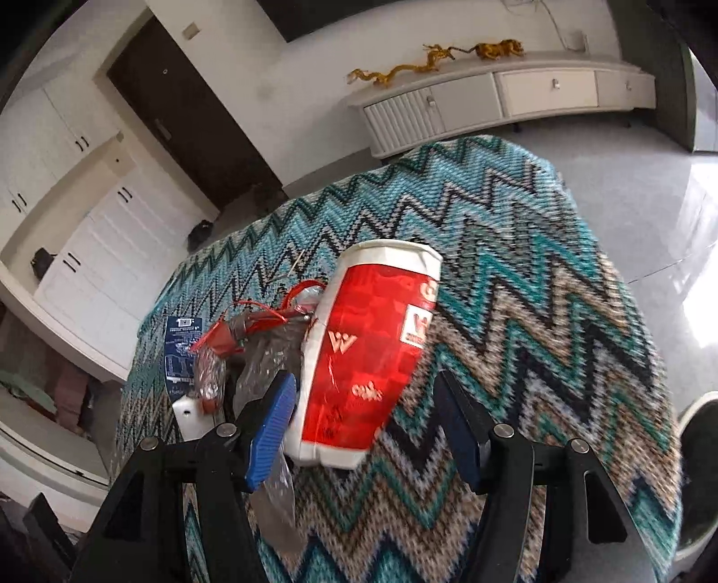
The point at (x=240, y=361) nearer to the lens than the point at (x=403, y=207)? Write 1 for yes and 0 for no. 1
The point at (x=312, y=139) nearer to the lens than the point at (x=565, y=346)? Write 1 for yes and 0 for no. 0
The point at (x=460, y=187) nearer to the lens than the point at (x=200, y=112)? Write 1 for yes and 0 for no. 1
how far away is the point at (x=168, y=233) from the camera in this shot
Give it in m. 1.800
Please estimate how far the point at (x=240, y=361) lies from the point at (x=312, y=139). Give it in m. 1.457
